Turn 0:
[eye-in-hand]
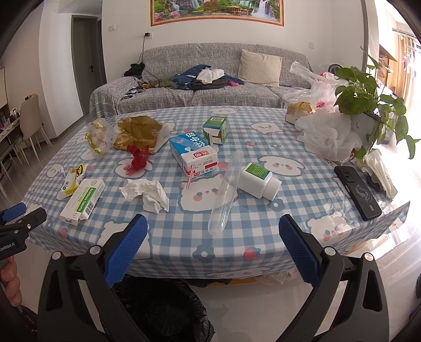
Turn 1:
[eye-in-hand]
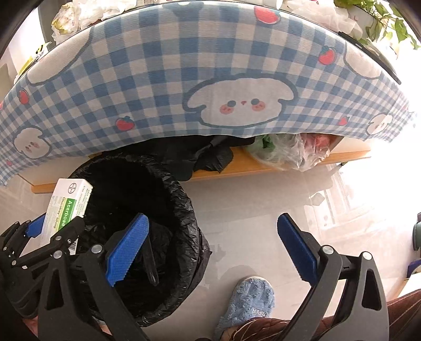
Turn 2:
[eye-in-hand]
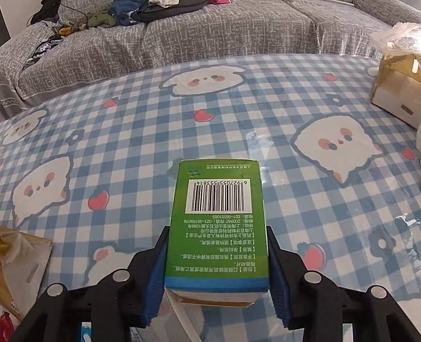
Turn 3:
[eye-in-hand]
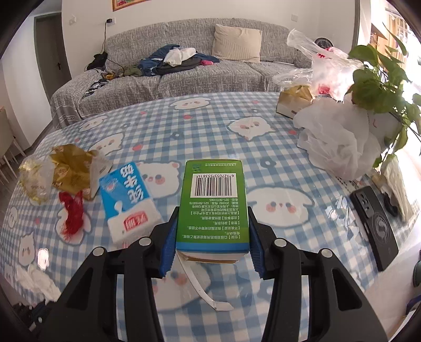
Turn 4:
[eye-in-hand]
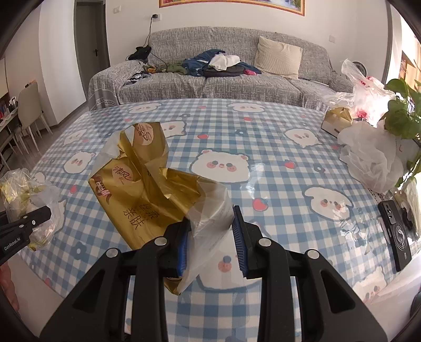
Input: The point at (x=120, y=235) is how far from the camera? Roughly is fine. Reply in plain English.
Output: Close to 182 mm.
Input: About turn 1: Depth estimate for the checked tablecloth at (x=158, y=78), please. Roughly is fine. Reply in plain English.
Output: Roughly 124 mm.
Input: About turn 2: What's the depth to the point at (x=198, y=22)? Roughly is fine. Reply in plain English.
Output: The depth is 693 mm.
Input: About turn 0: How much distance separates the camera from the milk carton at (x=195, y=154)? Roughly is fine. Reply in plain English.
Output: Roughly 306 mm.
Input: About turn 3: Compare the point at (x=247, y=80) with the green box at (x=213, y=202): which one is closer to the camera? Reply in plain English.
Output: It looks like the green box at (x=213, y=202) is nearer.
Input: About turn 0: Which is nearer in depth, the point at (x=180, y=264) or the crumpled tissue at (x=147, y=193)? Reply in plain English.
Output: Should be the point at (x=180, y=264).
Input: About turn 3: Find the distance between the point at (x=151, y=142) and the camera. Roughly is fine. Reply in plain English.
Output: That's 316 mm.
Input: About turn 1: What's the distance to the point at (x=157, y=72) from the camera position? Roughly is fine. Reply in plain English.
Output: Close to 117 mm.
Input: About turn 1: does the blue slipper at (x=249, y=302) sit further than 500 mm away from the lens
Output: no
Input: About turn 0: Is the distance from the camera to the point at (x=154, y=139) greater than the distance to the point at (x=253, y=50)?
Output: no
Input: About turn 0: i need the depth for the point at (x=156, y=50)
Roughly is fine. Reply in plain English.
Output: It's about 1334 mm away.
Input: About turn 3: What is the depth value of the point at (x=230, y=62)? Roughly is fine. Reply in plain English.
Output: Close to 1094 mm.
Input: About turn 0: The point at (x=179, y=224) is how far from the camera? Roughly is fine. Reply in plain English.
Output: It's roughly 236 mm from the lens.
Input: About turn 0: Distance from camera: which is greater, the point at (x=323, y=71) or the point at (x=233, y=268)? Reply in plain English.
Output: The point at (x=323, y=71) sits farther back.
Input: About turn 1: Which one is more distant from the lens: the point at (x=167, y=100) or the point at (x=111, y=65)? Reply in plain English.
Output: Farther: the point at (x=167, y=100)
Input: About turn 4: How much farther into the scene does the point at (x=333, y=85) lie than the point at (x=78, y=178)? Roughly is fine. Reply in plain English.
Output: Depth difference is 919 mm.
